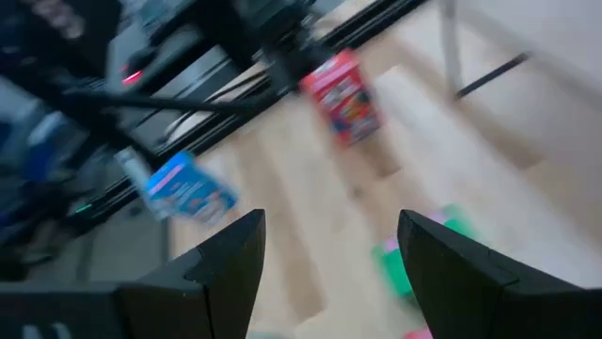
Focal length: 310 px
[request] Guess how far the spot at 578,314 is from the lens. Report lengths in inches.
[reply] 1.7in
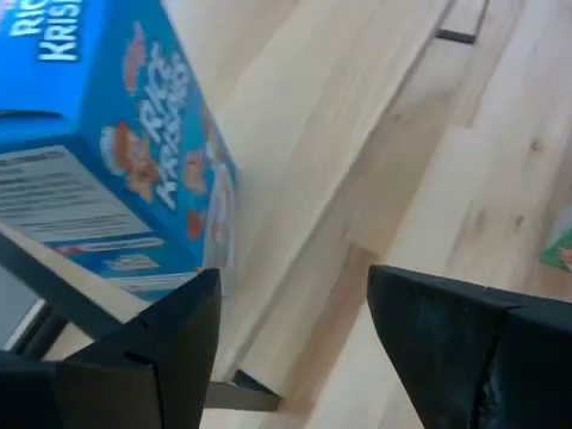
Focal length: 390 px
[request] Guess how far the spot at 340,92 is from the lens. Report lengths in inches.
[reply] 8.8in
